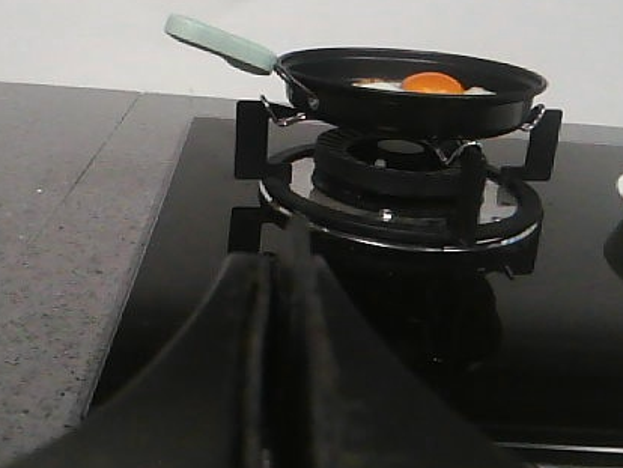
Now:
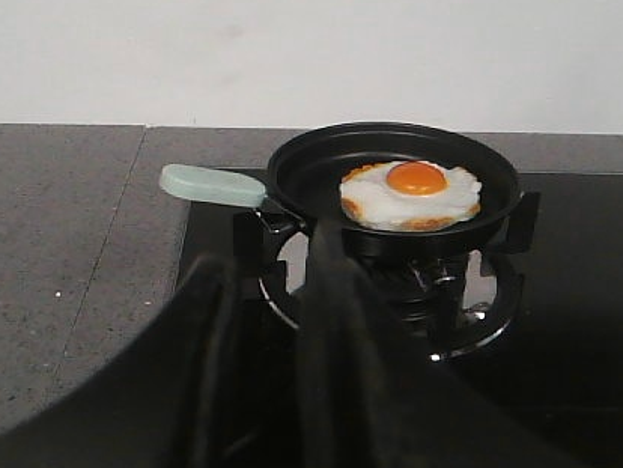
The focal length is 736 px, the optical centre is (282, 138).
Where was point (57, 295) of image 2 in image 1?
[39, 191]
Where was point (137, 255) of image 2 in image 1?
[127, 170]
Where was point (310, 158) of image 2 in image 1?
[319, 73]
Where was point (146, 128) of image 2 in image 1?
[140, 93]
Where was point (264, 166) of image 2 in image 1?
hidden
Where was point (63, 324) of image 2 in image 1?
[43, 210]
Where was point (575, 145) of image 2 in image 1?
[584, 131]
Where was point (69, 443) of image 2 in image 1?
on the gripper
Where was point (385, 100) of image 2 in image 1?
hidden
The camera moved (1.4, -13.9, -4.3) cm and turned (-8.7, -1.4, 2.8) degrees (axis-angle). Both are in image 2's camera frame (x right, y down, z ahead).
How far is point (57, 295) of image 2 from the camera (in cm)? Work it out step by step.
Match in image 1: (39, 191)
Lens distortion: small
Without the rotation = (39, 191) rotated by (8.7, 1.4, -2.8) degrees = (59, 90)
Disparity in y = 90 - 295 = -205 px
Pixels from centre = 90 - 138 = -48 px
Depth = (focal length * move down - pixels from centre * move ahead) / disparity = (736 * (-13.9) - (-48) * (-4.3)) / (-205) = (-10230.4 - 206.4) / (-205) = -10436.8 / (-205) = 50.9 cm
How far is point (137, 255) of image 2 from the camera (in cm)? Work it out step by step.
Match in image 1: (127, 170)
Lens distortion: small
Without the rotation = (127, 170) rotated by (8.7, 1.4, -2.8) degrees = (144, 65)
Disparity in y = 65 - 255 = -190 px
Pixels from centre = 65 - 138 = -73 px
Depth = (focal length * move down - pixels from centre * move ahead) / disparity = (736 * (-13.9) - (-73) * (-4.3)) / (-190) = (-10230.4 - 313.9) / (-190) = -10544.3 / (-190) = 55.5 cm
